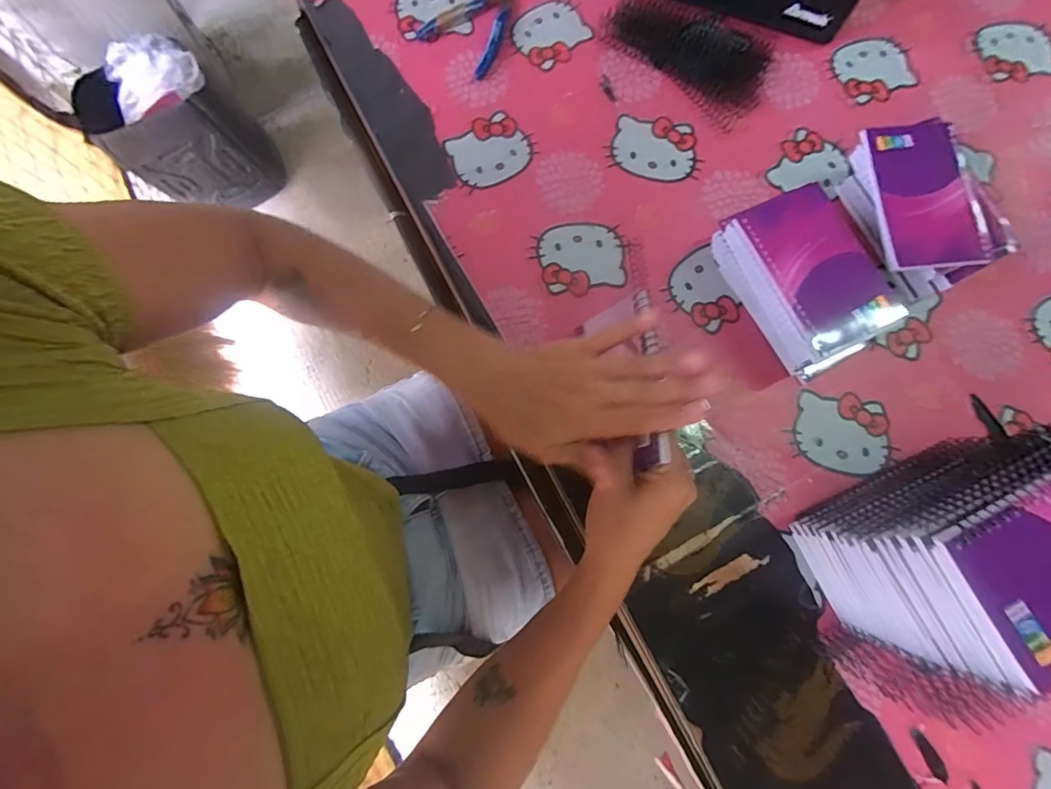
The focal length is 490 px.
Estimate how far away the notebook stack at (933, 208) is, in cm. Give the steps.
Opposite edges: (868, 128), (952, 285)
Actual size ≈ 15.7 cm
Size in the image = √((952 − 868)² + (285 − 128)²) = 178 px
Distance = focal length × actual size / size in the image = 490 × 15.7 / 178 = 43.2 cm
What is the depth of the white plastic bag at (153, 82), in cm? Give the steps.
Opposite edges: (117, 99), (200, 66)
Actual size ≈ 19.5 cm
Size in the image = √((200 − 117)² + (99 − 66)²) = 89 px
Distance = focal length × actual size / size in the image = 490 × 19.5 / 89 = 107.4 cm
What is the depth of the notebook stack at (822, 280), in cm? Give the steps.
Opposite edges: (754, 206), (852, 351)
Actual size ≈ 15.0 cm
Size in the image = √((852 − 754)² + (351 − 206)²) = 175 px
Distance = focal length × actual size / size in the image = 490 × 15.0 / 175 = 42.0 cm
